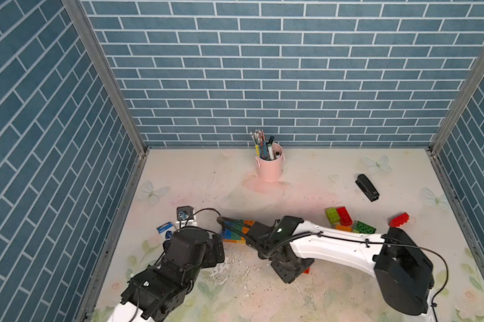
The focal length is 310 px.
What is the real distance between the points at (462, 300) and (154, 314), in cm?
81.5
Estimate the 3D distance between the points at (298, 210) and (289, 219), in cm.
38.2
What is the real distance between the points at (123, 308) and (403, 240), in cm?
47.1
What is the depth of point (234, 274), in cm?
90.4
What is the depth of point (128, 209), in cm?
105.5
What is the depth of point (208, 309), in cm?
84.4
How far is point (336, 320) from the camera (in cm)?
82.6
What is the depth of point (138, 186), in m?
1.113
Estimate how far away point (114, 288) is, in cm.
88.0
